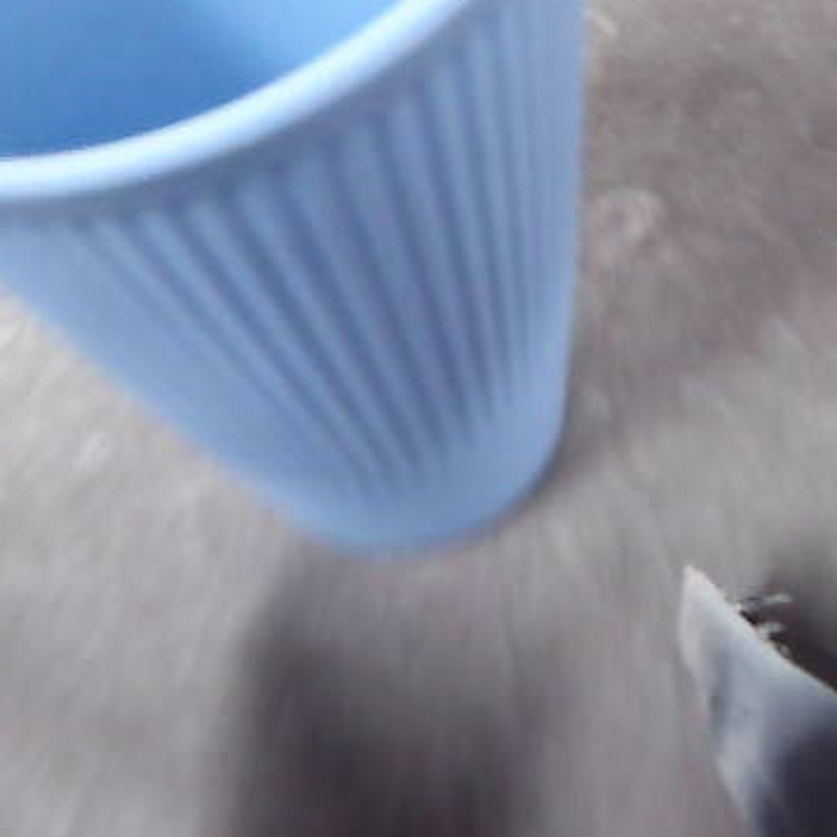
Query: how much do we shift the wrist sideways to center the fingers on the cup
Result: 0.6 centimeters left
